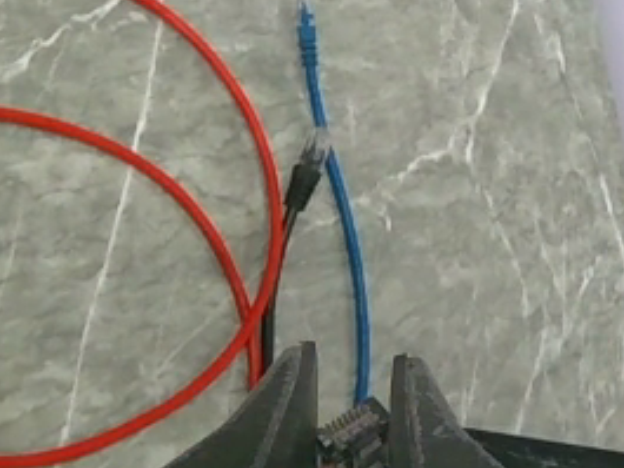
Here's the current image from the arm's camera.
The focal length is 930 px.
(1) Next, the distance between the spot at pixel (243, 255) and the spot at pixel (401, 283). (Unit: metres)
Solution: 0.105 metres.
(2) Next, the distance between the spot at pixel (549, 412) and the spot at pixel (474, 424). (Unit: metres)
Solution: 0.069 metres.
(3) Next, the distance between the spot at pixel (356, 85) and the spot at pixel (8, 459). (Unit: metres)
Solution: 0.285 metres.
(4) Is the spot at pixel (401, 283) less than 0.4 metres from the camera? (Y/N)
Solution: N.
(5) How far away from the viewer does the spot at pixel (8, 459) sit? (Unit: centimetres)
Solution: 36.9 centimetres.
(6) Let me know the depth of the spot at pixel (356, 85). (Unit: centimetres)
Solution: 54.1 centimetres.
